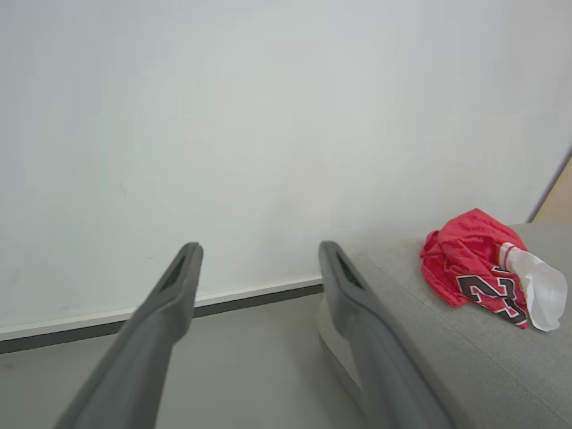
1. Distance from camera: which is greater, pixel (314, 39) or the jersey @ (473, 262)?
Pixel (314, 39)
2. Can you tell how far pixel (289, 175) is from the camera?
Around 70.1cm
3. is the camera less than 170cm away from pixel (533, 161)
Yes
4. How far is it from the jersey @ (473, 262) over to pixel (220, 323)?
Around 58.5cm
5. Does pixel (220, 323) or the seat @ (468, 357) sit farther from the camera?
Pixel (220, 323)
